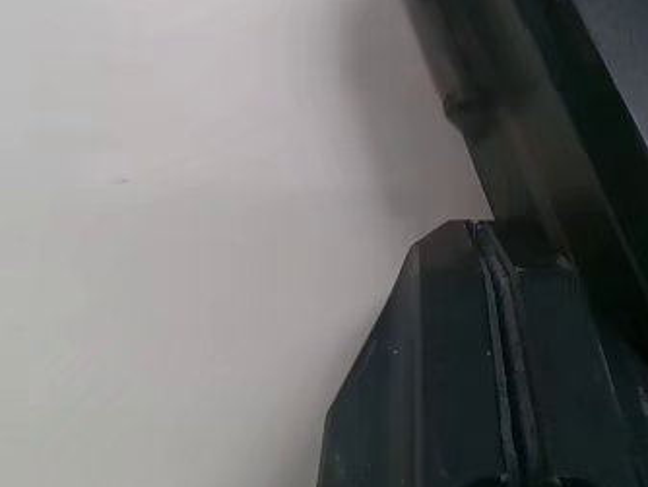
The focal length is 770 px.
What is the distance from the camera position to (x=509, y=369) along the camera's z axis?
0.064 meters

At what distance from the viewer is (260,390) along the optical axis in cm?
9.1

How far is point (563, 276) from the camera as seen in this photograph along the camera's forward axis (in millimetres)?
78

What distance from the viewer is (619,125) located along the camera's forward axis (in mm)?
74

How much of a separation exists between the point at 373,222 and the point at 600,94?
3.6 cm

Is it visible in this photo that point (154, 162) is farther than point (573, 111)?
Yes

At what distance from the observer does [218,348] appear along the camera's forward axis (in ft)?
0.305

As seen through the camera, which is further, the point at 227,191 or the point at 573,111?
the point at 227,191

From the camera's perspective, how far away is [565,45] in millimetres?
80

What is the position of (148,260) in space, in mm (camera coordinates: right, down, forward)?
(-21, 2, 97)

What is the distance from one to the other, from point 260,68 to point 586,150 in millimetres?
52

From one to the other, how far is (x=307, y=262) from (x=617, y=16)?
4.7 centimetres

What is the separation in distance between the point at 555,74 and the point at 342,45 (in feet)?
0.134

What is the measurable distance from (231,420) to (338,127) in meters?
0.042

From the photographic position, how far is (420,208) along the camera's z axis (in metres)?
0.102

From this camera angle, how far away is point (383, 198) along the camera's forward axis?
0.336ft

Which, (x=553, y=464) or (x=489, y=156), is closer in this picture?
(x=553, y=464)

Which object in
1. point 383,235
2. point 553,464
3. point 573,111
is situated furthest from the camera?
point 383,235

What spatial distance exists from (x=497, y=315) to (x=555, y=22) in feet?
0.112

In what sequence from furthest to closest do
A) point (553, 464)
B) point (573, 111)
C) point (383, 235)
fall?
1. point (383, 235)
2. point (573, 111)
3. point (553, 464)

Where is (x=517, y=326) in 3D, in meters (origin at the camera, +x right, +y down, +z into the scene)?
(0.017, 0.008, 0.069)

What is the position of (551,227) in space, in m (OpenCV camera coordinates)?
(0.026, -0.002, 0.084)

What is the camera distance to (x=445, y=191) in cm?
10.3
